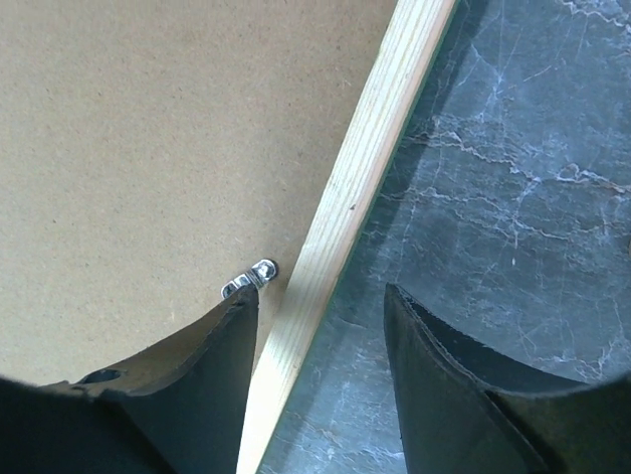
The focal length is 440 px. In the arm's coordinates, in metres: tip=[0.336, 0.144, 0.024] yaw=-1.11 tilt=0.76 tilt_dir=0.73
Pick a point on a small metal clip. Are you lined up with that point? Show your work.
Small metal clip: at (261, 272)
Going straight down, the gripper lands at: (321, 291)
Error right in the picture ≈ -0.025 m
Error up in the picture ≈ 0.004 m
Picture right, in the arm's axes = (cos(yaw), sin(yaw)) = (cos(-1.11), sin(-1.11)) = (0.445, -0.896)
Picture up, in the arm's axes = (-sin(yaw), cos(yaw)) = (0.896, 0.445)
Move = error right * picture right + error up * picture up = -0.025 * (0.445, -0.896) + 0.004 * (0.896, 0.445) = (-0.008, 0.024) m
Target = tip + move = (0.336, 0.144) + (-0.008, 0.024) = (0.328, 0.168) m
Length of the move = sqrt((-0.008)^2 + 0.024^2) = 0.025 m
Lined up (within 0.02 m)? 0.025 >= 0.02, so no
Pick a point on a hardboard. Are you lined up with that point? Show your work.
Hardboard: at (123, 131)
Going straight down, the gripper lands at: (321, 291)
Error right in the picture ≈ -0.078 m
Error up in the picture ≈ 0.057 m
Picture right, in the arm's axes = (cos(yaw), sin(yaw)) = (cos(-1.11), sin(-1.11)) = (0.445, -0.896)
Picture up, in the arm's axes = (-sin(yaw), cos(yaw)) = (0.896, 0.445)
Move = error right * picture right + error up * picture up = -0.078 * (0.445, -0.896) + 0.057 * (0.896, 0.445) = (0.016, 0.095) m
Target = tip + move = (0.336, 0.144) + (0.016, 0.095) = (0.352, 0.239) m
Length of the move = sqrt(0.016^2 + 0.095^2) = 0.096 m
Lined up (within 0.02 m)? 0.096 >= 0.02, so no
